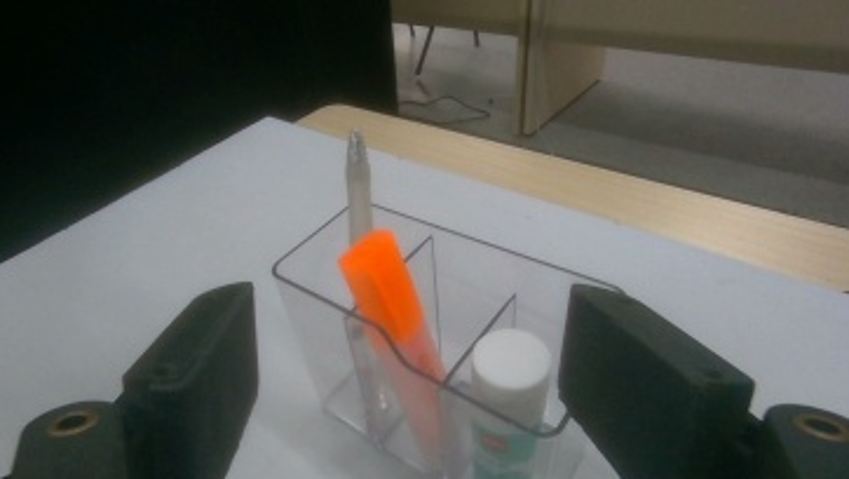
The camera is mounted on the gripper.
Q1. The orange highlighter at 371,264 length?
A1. about 8 centimetres

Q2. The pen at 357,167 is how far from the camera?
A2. about 23 centimetres

